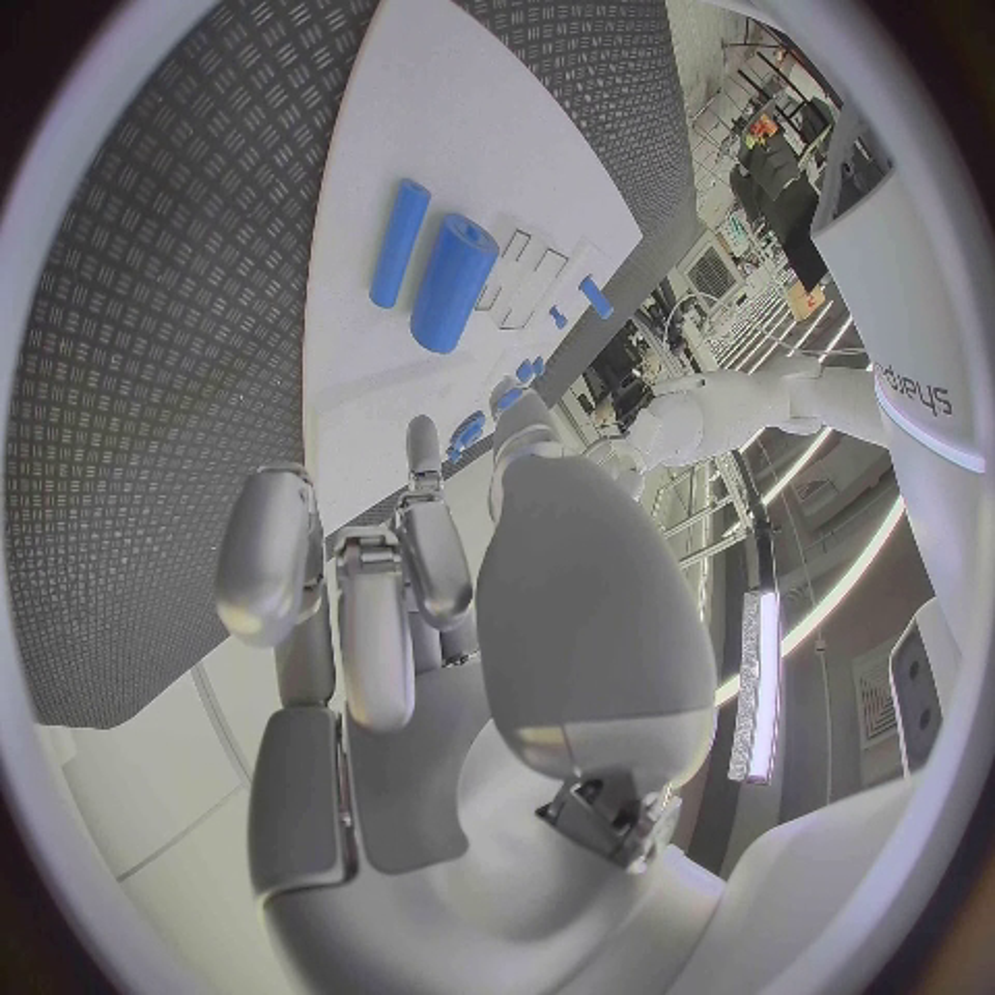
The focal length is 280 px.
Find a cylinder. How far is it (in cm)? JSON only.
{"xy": [465, 253], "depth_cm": 11.3}
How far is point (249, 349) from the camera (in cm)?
9.7
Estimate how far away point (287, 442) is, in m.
0.162
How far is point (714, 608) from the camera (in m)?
1.735
